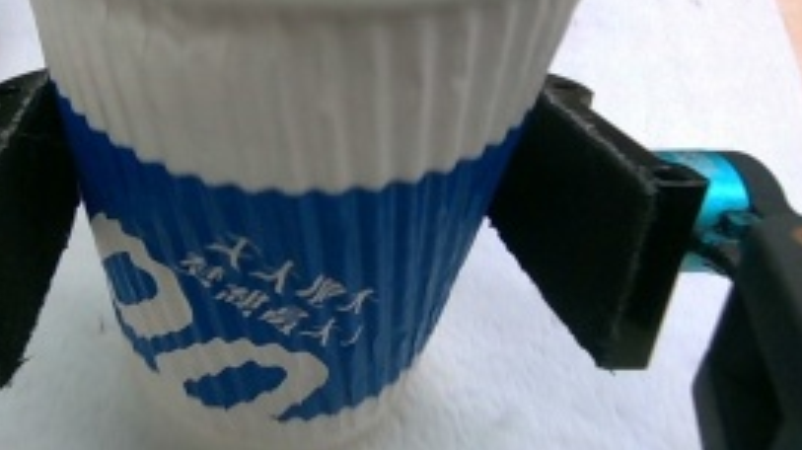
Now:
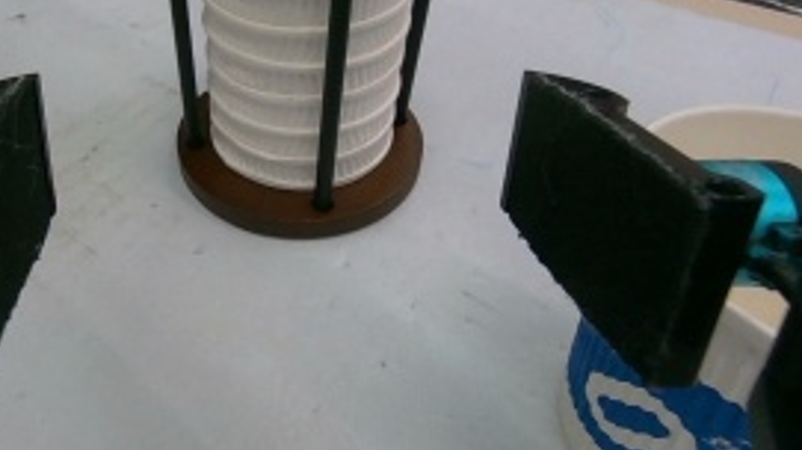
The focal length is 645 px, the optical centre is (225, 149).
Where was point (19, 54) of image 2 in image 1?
out of view
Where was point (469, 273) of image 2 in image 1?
hidden
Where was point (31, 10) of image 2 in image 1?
out of view
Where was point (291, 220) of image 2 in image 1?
out of view
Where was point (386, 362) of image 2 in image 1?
out of view
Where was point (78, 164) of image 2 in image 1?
out of view
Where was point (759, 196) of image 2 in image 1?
on the gripper
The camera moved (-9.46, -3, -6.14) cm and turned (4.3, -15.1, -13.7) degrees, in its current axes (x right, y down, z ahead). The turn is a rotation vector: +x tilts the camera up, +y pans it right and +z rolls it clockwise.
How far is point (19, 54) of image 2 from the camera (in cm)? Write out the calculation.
In image 1: out of view, so can't triangulate
Depth by eye ~ 36.3 cm
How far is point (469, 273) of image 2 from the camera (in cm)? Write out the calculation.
In image 1: hidden, so can't triangulate
Depth by eye ~ 23.2 cm
